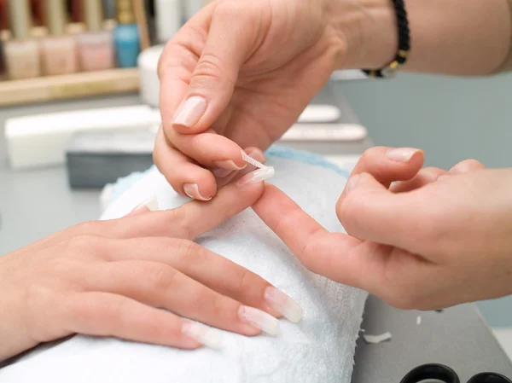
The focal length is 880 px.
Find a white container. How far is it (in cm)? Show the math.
Location: (149, 75)
Opposite edges: (149, 105), (151, 47)
Size in the image = √((151 - 149)² + (105 - 47)²) = 58 px
True size ≈ 4.3 cm
Depth = focal length × true size / size in the image = 880 × 4.3 / 58 = 65.2 cm
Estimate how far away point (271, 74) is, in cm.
46.9
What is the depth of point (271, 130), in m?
0.468
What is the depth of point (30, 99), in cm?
68.3
